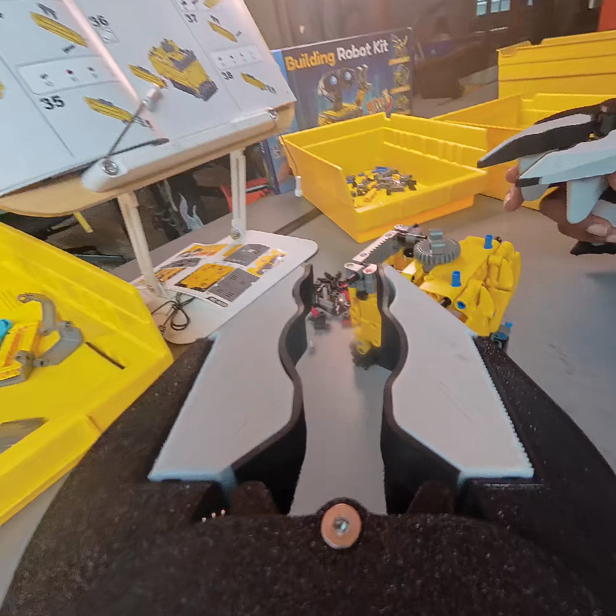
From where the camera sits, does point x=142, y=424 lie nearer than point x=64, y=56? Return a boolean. true
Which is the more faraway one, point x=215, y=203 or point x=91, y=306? point x=215, y=203
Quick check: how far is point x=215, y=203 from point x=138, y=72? 228.0 centimeters
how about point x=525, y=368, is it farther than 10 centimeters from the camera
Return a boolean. true
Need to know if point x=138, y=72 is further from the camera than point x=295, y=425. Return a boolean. true
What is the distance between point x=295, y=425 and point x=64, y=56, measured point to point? 33.1 centimeters
